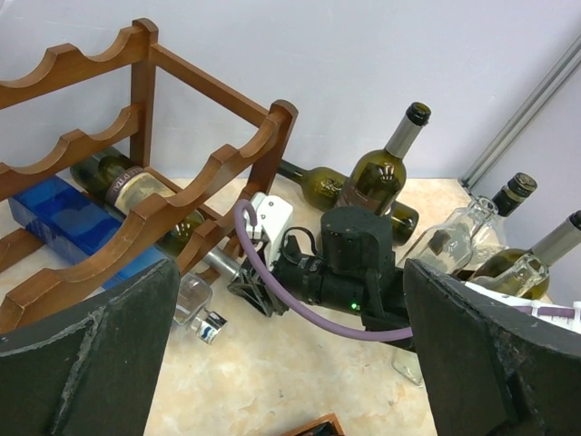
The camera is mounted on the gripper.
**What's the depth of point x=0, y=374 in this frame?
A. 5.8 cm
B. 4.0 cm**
A

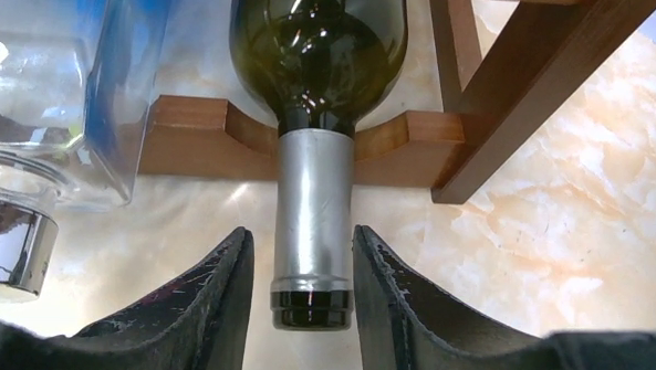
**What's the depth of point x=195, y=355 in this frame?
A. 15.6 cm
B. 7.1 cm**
B

